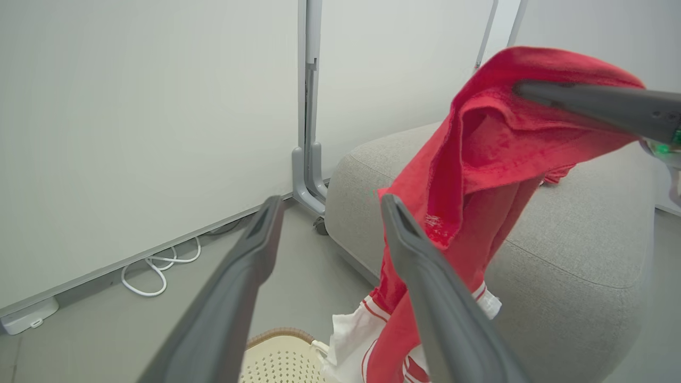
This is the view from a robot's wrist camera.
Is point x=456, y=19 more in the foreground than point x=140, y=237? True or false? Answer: False.
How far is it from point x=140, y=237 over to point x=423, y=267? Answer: I get 0.742 m.
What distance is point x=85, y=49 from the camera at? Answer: Point x=85, y=49 sits about 0.415 m away.
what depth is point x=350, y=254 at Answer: About 0.614 m from the camera.
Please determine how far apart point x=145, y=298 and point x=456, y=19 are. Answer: I get 1.426 m.
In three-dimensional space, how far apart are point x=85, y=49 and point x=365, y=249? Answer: About 0.630 m.
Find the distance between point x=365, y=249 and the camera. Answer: It's 0.560 m away.
